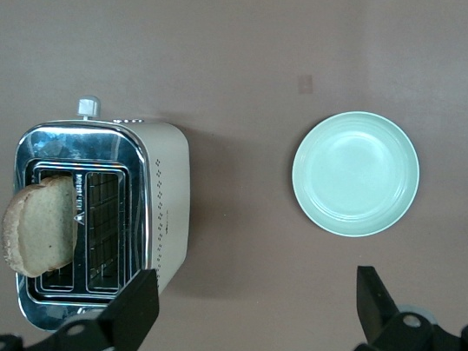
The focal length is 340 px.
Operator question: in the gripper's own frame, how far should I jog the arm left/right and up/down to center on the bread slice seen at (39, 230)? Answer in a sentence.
Aligning the claw with the bread slice seen at (39, 230) in gripper coordinates takes 0.245 metres left and 0.042 metres down.
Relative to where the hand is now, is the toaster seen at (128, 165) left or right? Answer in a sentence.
Relative to the end effector, the toaster seen at (128, 165) falls on the left.
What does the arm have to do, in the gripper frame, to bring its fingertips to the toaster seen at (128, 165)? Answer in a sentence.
The hand-frame displacement from the fingertips to the toaster seen at (128, 165) is 0.157 metres left, 0.025 metres up and 0.206 metres forward.
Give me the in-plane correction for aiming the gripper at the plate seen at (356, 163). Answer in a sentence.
The end effector points straight at the plate seen at (356, 163) after shifting 0.131 metres right and 0.004 metres up.
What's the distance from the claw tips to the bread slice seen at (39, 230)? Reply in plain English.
Distance from the fingertips to the bread slice seen at (39, 230): 0.310 metres.
